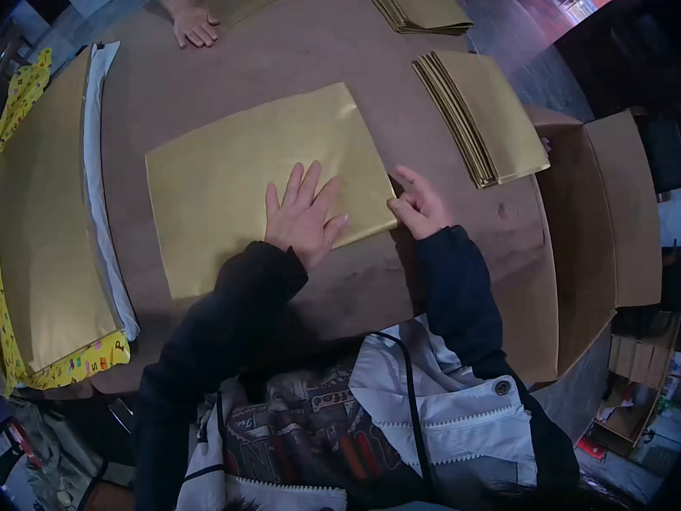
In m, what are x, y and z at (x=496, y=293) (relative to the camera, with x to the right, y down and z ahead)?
(0.359, 0.087, 0.522)

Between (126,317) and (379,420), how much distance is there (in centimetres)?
37.8

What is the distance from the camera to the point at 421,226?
0.31m

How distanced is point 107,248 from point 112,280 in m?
0.05

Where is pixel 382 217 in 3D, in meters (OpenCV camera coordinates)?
(0.058, -0.052, 0.356)

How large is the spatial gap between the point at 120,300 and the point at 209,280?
16.1cm

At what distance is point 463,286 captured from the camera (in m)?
0.30

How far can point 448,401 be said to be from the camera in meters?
0.18

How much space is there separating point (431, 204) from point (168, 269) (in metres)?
0.38

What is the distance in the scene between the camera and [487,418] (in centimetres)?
14.7

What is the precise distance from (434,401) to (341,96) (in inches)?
16.24

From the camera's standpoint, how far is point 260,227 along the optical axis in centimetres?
34.6

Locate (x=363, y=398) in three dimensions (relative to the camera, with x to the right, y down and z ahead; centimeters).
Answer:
(2.0, 11.7, 19.1)

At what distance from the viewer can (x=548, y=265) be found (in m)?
0.42

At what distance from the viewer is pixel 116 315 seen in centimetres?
27.0

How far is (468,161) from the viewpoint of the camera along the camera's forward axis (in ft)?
1.24

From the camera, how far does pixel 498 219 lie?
1.308 ft
